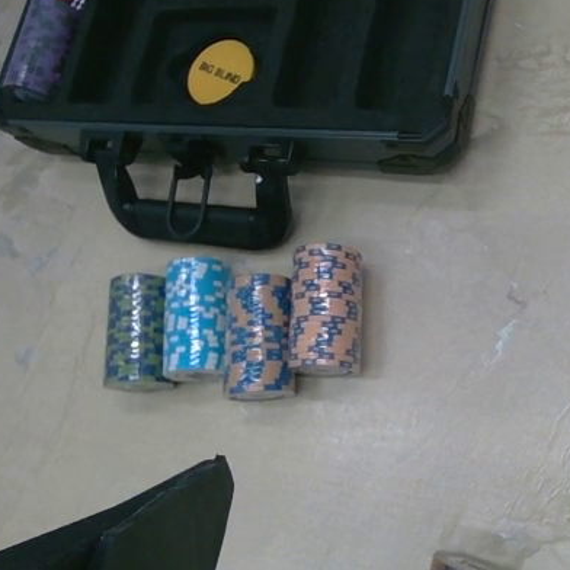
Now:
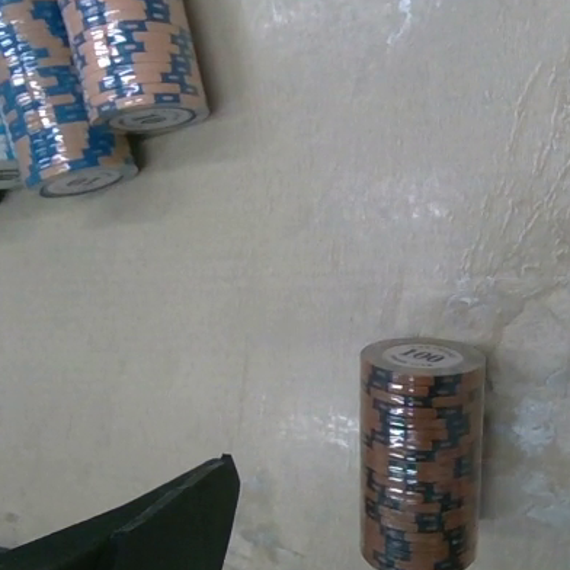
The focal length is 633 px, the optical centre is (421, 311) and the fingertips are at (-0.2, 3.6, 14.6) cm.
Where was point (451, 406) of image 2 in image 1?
out of view
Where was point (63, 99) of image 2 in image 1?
[273, 346]
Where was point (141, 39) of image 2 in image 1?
[341, 328]
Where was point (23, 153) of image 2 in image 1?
[236, 372]
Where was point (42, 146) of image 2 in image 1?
[252, 371]
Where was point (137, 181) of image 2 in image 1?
[289, 401]
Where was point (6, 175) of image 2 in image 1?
[199, 375]
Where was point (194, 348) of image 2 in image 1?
[291, 527]
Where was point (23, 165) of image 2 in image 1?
[234, 379]
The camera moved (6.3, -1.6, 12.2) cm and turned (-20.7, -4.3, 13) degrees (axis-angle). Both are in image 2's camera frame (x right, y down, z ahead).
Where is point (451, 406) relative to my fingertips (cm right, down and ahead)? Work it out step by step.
Match in image 1: out of view, so can't triangulate
Depth by eye: about 18.8 cm
Right of the camera = (x - centre x) * depth / focal length = (451 - 421) * 18.8 / 633 = 0.9 cm
Down from the camera = (y - centre y) * depth / focal length = (406 - 311) * 18.8 / 633 = 2.8 cm
Offset = (right, down, depth) - fingertips = (0.9, 2.8, 18.8) - (-0.2, 3.6, 14.6) = (1.1, -0.8, 4.2) cm
Would closing now pinch that exact spot? no
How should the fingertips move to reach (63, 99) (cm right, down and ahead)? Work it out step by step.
Match in image 1: (273, 346)
Lens distortion: small
Without the rotation = (273, 346) rotated by (20.7, 4.3, -13) degrees = (303, 143)
Parallax in x = 303 - 63 = 240 px
Pixels from centre = 303 - 421 = -118 px
Depth = (focal length * move right - pixels from centre * move ahead) / parallax = (633 * 6.3 - (-118) * 12.2) / 240 = (3987.9 - (-1439.6)) / 240 = 5427.5 / 240 = 22.6 cm
Right of the camera: about -12.9 cm
Down from the camera: about -7.7 cm
Offset = (right, down, depth) - fingertips = (-12.9, -7.7, 22.6) - (-0.2, 3.6, 14.6) = (-12.7, -11.3, 8.0) cm
Would closing now pinch that exact spot? no
